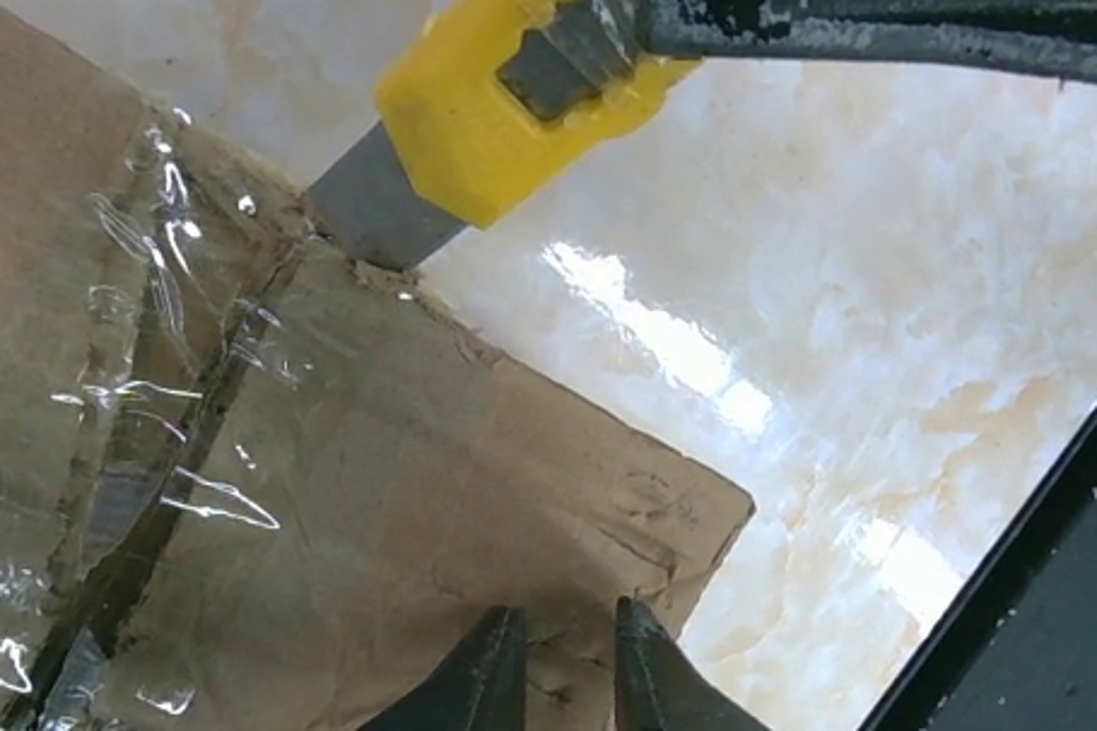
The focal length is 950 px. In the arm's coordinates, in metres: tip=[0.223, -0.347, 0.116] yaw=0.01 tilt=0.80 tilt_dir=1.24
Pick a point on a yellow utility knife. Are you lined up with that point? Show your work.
Yellow utility knife: at (529, 71)
Spot straight below the gripper: (565, 627)
Offset right in the picture ≈ -0.016 m
Offset up in the picture ≈ 0.071 m
Picture right, in the arm's axes = (cos(yaw), sin(yaw)) = (cos(0.01), sin(0.01)) = (1.000, 0.010)
Picture up, in the arm's axes = (-sin(yaw), cos(yaw)) = (-0.010, 1.000)
Move = offset right * picture right + offset up * picture up = -0.016 * (1.000, 0.010) + 0.071 * (-0.010, 1.000) = (-0.017, 0.071) m
Target = tip + move = (0.223, -0.347) + (-0.017, 0.071) = (0.206, -0.276) m
Distance to move = sqrt((-0.017)^2 + 0.071^2) = 0.073 m
Lined up (within 0.02 m)? 0.073 >= 0.02, so no
